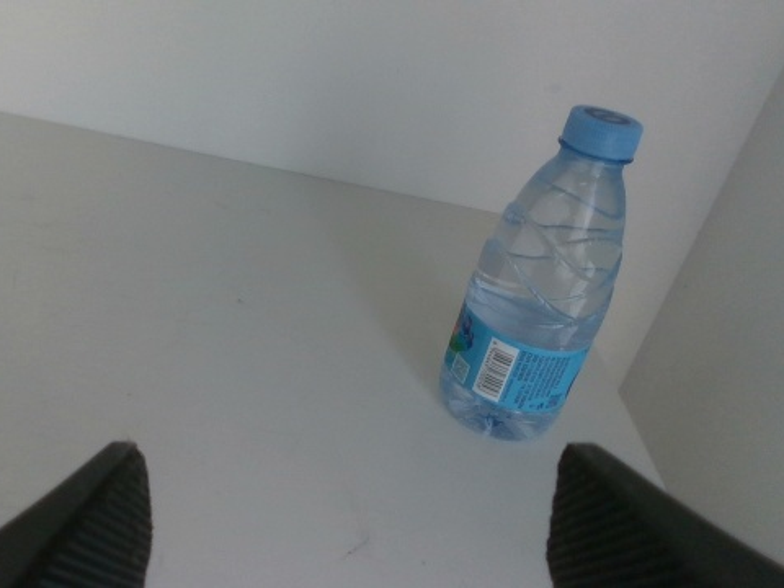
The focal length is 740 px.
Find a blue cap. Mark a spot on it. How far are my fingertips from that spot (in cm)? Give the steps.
Where the fingertips would meet: at (357, 489), depth ≈ 11.9 cm
Blue cap: at (601, 136), depth ≈ 31.7 cm
Forward = object depth - fingertip depth = 31.7 - 11.9 = 19.8 cm
Right of the fingertips ≈ 11.5 cm
Down from the fingertips ≈ -9.8 cm
Distance = √(forward² + right² + down²) = √(19.8² + 11.5² + (-9.8)²) = 24.9 cm
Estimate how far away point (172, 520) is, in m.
0.309
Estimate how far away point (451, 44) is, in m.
0.581
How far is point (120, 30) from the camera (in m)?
0.581
